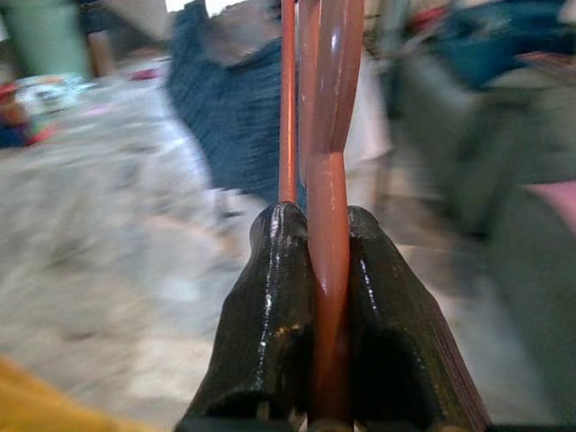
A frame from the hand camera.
The actual distance between pixel (300, 285) and pixel (517, 174) is close to 1094 millimetres.
Between pixel (325, 76) and pixel (484, 359), the more distant from the lens is pixel (484, 359).
The distance between the lens and pixel (517, 174) is 968 millimetres.
In this photo, of pixel (516, 198) and pixel (300, 285), the one closer to the camera is pixel (300, 285).
The distance from the camera to pixel (387, 256) is 66 millimetres.
